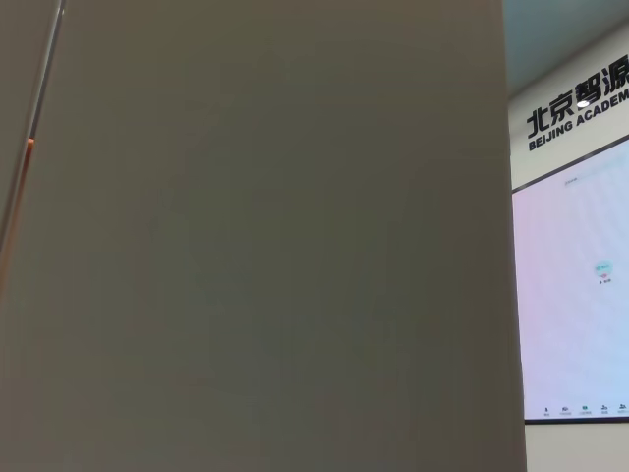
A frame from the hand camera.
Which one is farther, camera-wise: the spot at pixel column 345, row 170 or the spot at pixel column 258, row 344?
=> spot at pixel column 345, row 170
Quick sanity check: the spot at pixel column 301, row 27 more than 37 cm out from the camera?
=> yes
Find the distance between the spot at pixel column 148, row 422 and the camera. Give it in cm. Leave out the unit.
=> 36.0
